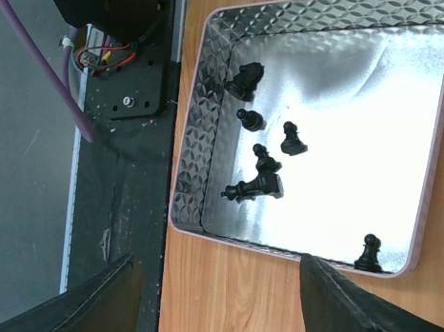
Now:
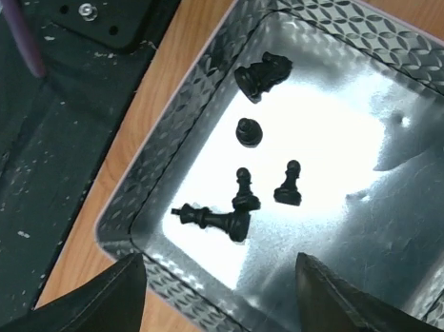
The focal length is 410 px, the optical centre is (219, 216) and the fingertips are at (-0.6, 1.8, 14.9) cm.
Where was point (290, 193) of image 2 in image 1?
[295, 145]
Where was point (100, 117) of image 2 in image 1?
[158, 161]
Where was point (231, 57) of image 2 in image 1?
[221, 80]
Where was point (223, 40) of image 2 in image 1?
[207, 70]
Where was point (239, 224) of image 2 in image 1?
[265, 180]
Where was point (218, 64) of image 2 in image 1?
[213, 87]
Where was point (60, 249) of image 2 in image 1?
[163, 261]
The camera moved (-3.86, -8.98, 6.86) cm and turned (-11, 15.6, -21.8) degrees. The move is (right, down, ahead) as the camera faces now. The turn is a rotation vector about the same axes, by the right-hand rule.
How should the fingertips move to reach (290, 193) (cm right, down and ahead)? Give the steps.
In image 1: (295, 145)
Lens distortion: small
Without the rotation = (295, 145) rotated by (11, -15.6, 21.8) degrees = (222, 78)
Parallax in y = 78 - 193 = -115 px
Pixels from centre = 78 - 216 = -138 px
Depth = (focal length · move down - pixels from centre · move ahead) / parallax = (410 · (-8.98) - (-138) · 6.86) / (-115) = (-3681.8 - (-946.68)) / (-115) = -2735.12 / (-115) = 23.8 cm
Right of the camera = (x - centre x) · depth / focal length = (290 - 219) · 23.8 / 410 = 4.1 cm
Down from the camera = (y - centre y) · depth / focal length = (193 - 216) · 23.8 / 410 = -1.3 cm
Offset = (right, down, depth) - fingertips = (4.1, -1.3, 23.8) - (-0.6, 1.8, 14.9) = (4.7, -3.1, 8.9) cm
Between the fingers? no
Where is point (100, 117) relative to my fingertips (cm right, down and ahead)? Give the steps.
In image 1: (158, 161)
Lens distortion: small
Without the rotation = (158, 161) rotated by (11, -15.6, 21.8) degrees = (77, 27)
Parallax in y = 27 - 117 = -90 px
Pixels from centre = 27 - 216 = -189 px
Depth = (focal length · move down - pixels from centre · move ahead) / parallax = (410 · (-8.98) - (-189) · 6.86) / (-90) = (-3681.8 - (-1296.54)) / (-90) = -2385.26 / (-90) = 26.5 cm
Right of the camera = (x - centre x) · depth / focal length = (100 - 219) · 26.5 / 410 = -7.7 cm
Down from the camera = (y - centre y) · depth / focal length = (117 - 216) · 26.5 / 410 = -6.4 cm
Offset = (right, down, depth) - fingertips = (-7.7, -6.4, 26.5) - (-0.6, 1.8, 14.9) = (-7.1, -8.2, 11.6) cm
Between the fingers? no
